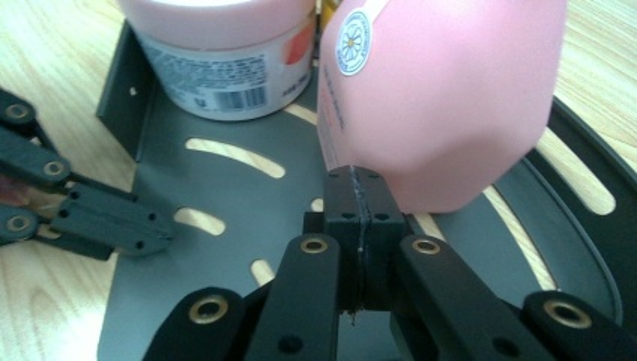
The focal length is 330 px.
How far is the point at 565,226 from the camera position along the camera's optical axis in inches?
6.34

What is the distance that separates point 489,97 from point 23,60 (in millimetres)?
256

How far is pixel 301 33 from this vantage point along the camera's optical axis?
0.497ft

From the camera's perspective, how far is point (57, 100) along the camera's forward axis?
7.28 inches

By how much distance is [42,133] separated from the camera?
0.398ft

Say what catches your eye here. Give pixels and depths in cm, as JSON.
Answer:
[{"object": "pink bottle", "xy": [442, 97], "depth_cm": 8.6}]

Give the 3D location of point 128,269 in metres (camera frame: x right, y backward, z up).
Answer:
(-0.083, -0.142, -0.039)

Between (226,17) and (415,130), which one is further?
(226,17)

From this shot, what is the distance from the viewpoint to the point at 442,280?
6.1 centimetres

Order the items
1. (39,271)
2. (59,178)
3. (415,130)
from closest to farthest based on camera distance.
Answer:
(415,130), (59,178), (39,271)

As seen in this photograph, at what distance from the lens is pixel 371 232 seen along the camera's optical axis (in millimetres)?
79

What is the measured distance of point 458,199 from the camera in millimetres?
143

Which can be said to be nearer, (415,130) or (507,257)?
(415,130)

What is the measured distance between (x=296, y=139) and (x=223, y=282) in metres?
0.082

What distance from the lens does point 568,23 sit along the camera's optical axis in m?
0.241

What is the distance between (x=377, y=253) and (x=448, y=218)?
0.096 m

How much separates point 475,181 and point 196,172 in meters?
0.130

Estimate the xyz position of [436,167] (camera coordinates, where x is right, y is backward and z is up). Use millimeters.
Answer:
(36, -98, 4)
